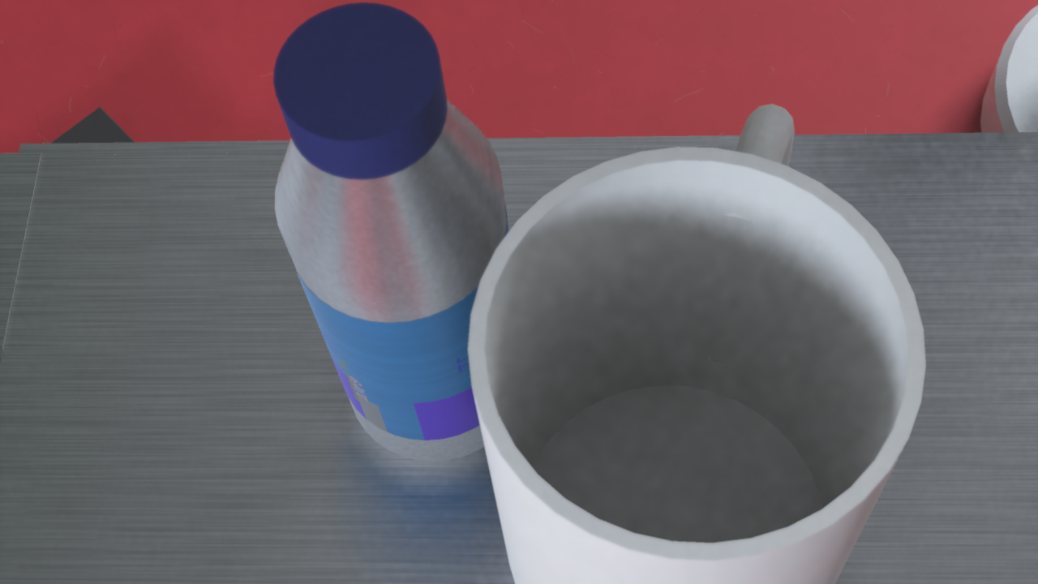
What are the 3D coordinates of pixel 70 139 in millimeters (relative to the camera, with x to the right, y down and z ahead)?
(-193, -66, 629)

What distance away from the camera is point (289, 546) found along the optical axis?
36.5cm

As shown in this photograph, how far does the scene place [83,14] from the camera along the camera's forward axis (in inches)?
28.51

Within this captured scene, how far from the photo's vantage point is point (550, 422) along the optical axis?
36.0 cm

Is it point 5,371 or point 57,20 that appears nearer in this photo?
point 5,371

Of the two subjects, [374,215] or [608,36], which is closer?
[374,215]

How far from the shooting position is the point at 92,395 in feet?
1.268

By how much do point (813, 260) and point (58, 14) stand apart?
1.760ft

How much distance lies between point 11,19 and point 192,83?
0.104m

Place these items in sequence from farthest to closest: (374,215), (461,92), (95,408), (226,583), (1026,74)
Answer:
(461,92) > (1026,74) > (95,408) > (226,583) > (374,215)

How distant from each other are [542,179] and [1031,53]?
32.7cm

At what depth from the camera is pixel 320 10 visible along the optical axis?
71.7 cm

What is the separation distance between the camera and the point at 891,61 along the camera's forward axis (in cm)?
68.6

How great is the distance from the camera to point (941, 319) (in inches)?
15.09

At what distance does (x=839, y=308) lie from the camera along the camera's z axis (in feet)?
0.968

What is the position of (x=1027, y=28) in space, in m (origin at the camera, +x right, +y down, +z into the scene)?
(0.225, -0.116, 0.647)

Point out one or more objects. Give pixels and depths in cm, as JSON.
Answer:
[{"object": "mug", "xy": [692, 371], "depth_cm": 36.5}]

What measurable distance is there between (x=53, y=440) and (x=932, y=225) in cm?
24.0
